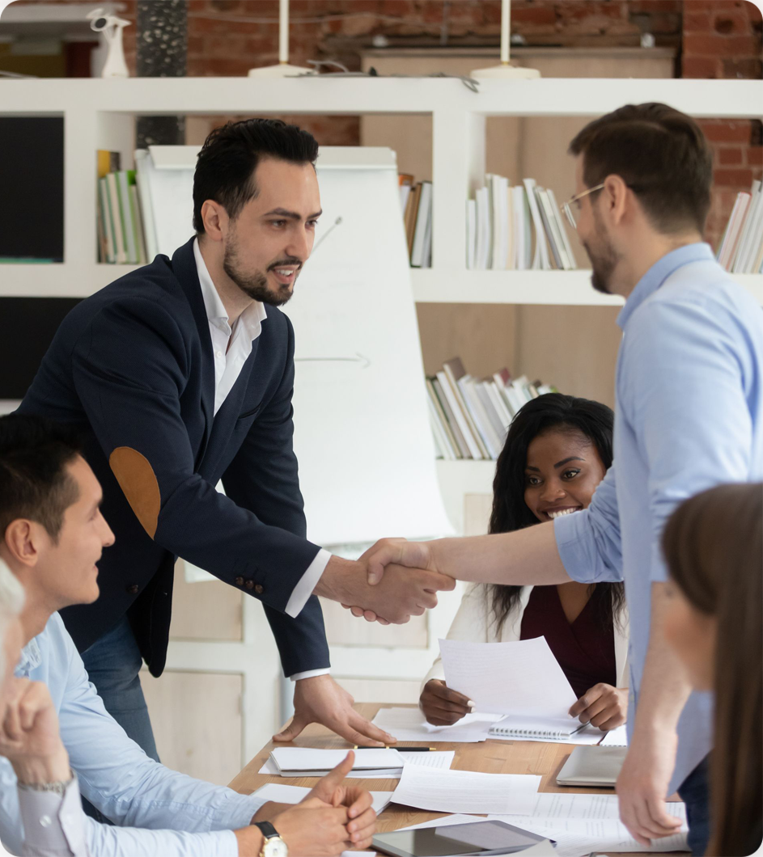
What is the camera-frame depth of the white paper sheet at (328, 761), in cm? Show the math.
Edge pixels: (271, 760), (405, 761)
True size across the view ≈ 22.5 cm
Size in the image = √((405 − 271)² + (761 − 760)²) = 134 px
Focal length ≈ 2770 px
Depth = focal length × true size / size in the image = 2770 × 22.5 / 134 = 465.1 cm
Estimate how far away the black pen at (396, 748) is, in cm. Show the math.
Edge pixels: (352, 748), (434, 748)
True size across the view ≈ 14.0 cm
Size in the image = 434 − 352 = 82 px
Depth = focal length × true size / size in the image = 2770 × 14.0 / 82 = 472.9 cm
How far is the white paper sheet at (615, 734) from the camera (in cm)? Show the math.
Edge pixels: (599, 744), (627, 744)
True size across the view ≈ 5.0 cm
Size in the image = 627 − 599 = 28 px
Depth = focal length × true size / size in the image = 2770 × 5.0 / 28 = 494.6 cm
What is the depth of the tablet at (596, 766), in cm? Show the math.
Edge pixels: (556, 782), (627, 748)
True size across the view ≈ 13.0 cm
Size in the image = √((627 − 556)² + (782 − 748)²) = 79 px
Depth = focal length × true size / size in the image = 2770 × 13.0 / 79 = 455.8 cm
